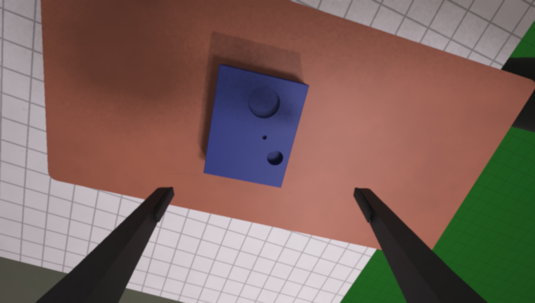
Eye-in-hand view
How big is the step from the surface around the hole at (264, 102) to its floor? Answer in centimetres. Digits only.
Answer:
0.5
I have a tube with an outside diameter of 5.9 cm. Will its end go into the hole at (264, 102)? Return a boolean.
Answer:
false
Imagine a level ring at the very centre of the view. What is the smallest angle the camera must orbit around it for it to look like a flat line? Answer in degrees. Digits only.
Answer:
69
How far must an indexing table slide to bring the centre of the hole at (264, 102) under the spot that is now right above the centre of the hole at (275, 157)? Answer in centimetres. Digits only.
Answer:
5.2
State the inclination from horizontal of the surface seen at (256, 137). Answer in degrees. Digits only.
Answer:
0
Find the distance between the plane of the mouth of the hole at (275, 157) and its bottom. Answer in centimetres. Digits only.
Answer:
1.0
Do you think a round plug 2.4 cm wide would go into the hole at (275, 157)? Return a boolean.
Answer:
false
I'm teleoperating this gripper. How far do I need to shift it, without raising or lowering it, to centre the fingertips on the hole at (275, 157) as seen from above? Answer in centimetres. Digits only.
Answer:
1.8
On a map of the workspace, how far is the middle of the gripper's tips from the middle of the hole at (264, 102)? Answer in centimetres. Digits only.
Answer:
3.7
